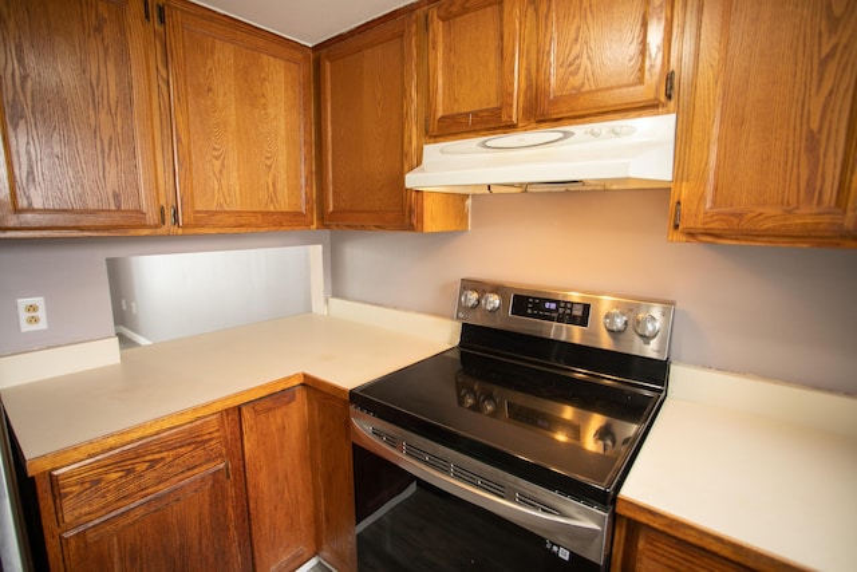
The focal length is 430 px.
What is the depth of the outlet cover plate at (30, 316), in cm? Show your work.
Edges: (30, 297), (34, 331)
Physical span ≈ 11.1 cm
Span in pixels = √((34 - 30)² + (331 - 297)²) = 34 px
Distance from the camera = focal length · physical span / span in pixels = 430 · 11.1 / 34 = 140.4 cm
